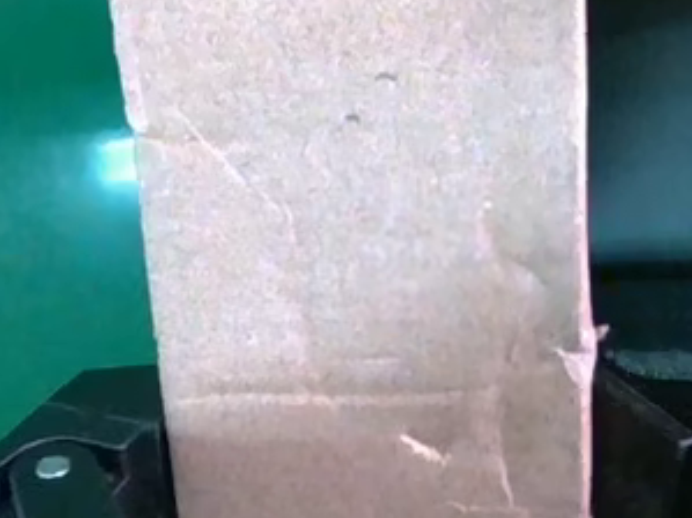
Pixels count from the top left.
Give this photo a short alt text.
Close-up of worn cardboard against green

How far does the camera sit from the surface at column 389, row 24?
It's roughly 11.9 centimetres from the lens.

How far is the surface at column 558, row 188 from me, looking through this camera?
12.1 centimetres, roughly.

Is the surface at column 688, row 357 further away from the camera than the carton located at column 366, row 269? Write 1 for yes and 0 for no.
1

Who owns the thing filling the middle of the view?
Can't tell from the photo

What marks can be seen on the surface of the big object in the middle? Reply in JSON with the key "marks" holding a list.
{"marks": ["creases", "small torn spots", "two small dark specks"]}

